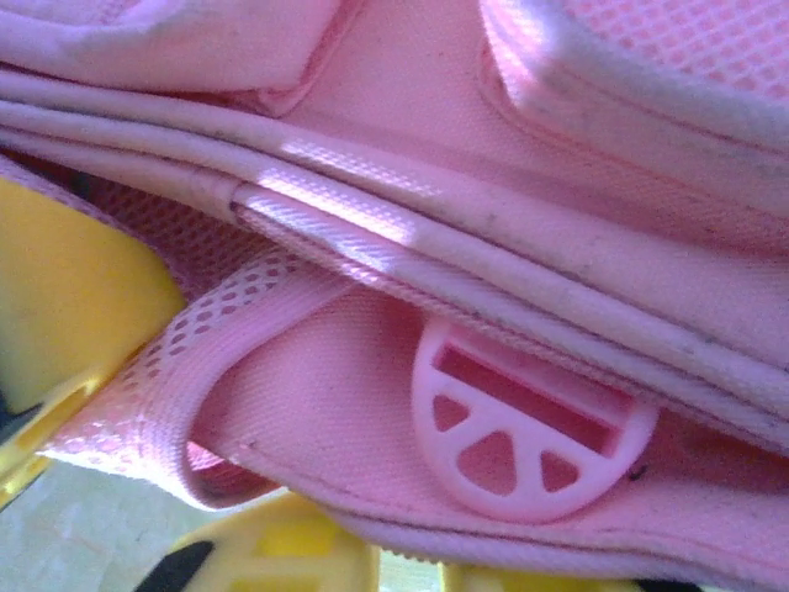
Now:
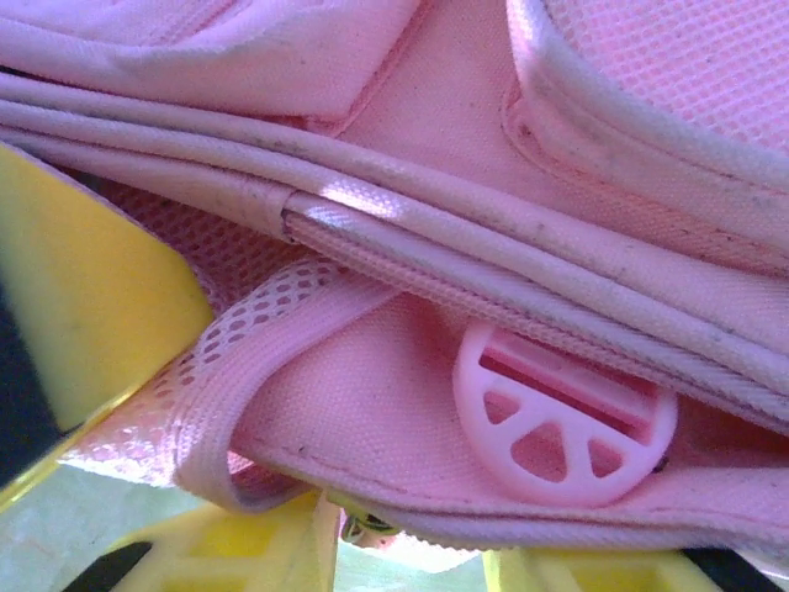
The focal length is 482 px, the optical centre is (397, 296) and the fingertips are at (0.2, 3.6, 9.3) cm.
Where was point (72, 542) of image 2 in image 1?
[118, 538]
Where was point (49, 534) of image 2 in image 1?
[96, 530]
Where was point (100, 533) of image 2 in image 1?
[144, 529]
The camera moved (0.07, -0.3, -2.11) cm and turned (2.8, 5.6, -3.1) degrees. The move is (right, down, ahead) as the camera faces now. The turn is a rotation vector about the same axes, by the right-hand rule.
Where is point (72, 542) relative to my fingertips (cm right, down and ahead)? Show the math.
Match in image 1: (118, 538)
Lens distortion: small
Corrected for the turn = (118, 538) rotated by (-2.8, -5.6, 3.1) degrees = (27, 568)
Shift in x = 27 − 72 = -45 px
Pixels from centre = 27 − 397 = -370 px
Depth = (focal length × move right − pixels from centre × move ahead) ÷ shift = (482 × 0.07 − (-370) × (-2.11)) ÷ (-45) = (33.74 − 780.7) ÷ (-45) = -746.96 ÷ (-45) = 16.6 cm
Right of the camera ≈ -11.4 cm
Down from the camera ≈ 8.6 cm
From the fingertips = (right, down, depth) − fingertips = (-11.4, 8.6, 16.6) − (0.2, 3.6, 9.3) = (-11.6, 5.0, 7.3) cm
Would the fingertips close on that exact spot? no
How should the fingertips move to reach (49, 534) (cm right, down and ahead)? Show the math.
Match in image 1: (96, 530)
Lens distortion: small
Corrected for the turn = (96, 530) rotated by (-2.8, -5.6, 3.1) degrees = (2, 559)
Shift in x = 2 − 49 = -47 px
Pixels from centre = 2 − 397 = -395 px
Depth = (focal length × move right − pixels from centre × move ahead) ÷ shift = (482 × 0.07 − (-395) × (-2.11)) ÷ (-47) = (33.74 − 833.45) ÷ (-47) = -799.71 ÷ (-47) = 17.0 cm
Right of the camera ≈ -12.5 cm
Down from the camera ≈ 8.5 cm
From the fingertips = (right, down, depth) − fingertips = (-12.5, 8.5, 17.0) − (0.2, 3.6, 9.3) = (-12.7, 4.9, 7.7) cm
Would the fingertips close on that exact spot? no
